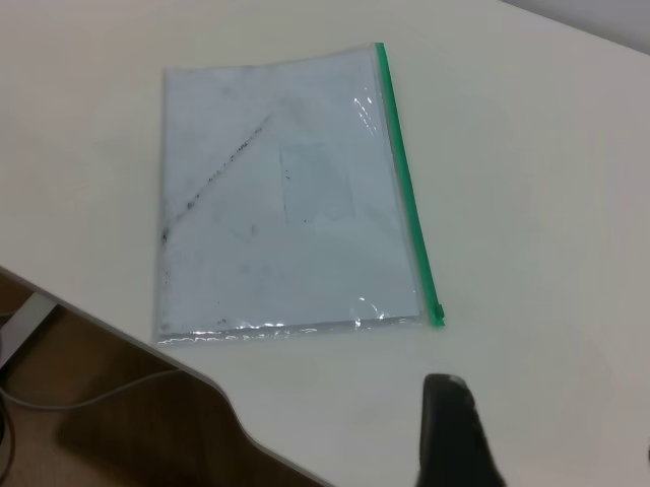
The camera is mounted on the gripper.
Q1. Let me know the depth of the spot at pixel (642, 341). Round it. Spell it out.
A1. Twenty inches

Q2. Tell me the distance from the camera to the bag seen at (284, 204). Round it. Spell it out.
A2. Twenty-two inches

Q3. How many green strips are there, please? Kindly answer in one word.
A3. One

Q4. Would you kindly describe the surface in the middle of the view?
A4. It is a smooth, white tabletop with a curved edge.

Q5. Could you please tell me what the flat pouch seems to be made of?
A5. It seems to be made of clear plastic.

